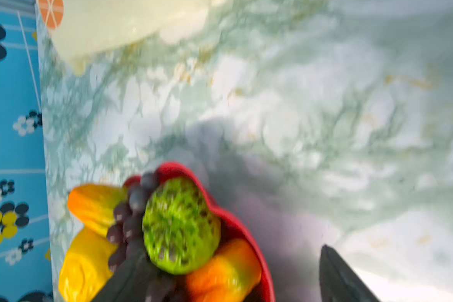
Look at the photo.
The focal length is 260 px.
[request] For a viewer looking at a mirror reflection of this photo, which item sits on the right-hand side, the yellow fruit located at (86, 274) or the orange mango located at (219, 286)?
[reply] the yellow fruit
[request] In which direction, leftward or rightward from the camera, would a sideways sweep of the orange mango bring it into contact with the yellow fruit located at (86, 274)?
[reply] leftward
